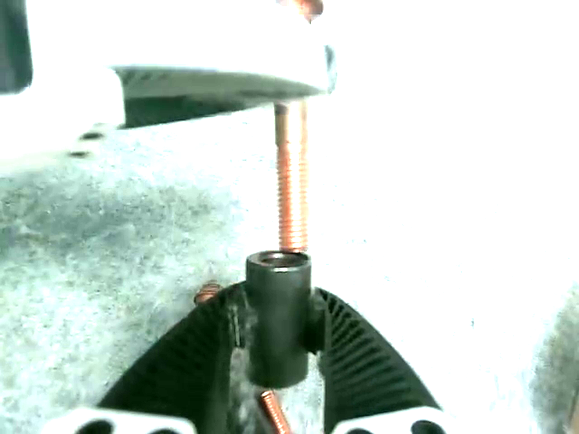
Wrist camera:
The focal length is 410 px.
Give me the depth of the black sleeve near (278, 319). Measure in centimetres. 11.3cm.
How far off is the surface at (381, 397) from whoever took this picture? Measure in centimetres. 8.3cm.
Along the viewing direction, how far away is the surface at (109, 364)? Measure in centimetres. 20.4cm.
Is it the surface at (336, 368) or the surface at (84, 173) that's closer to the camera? The surface at (336, 368).
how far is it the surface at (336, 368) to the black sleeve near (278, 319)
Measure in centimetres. 2.6cm.
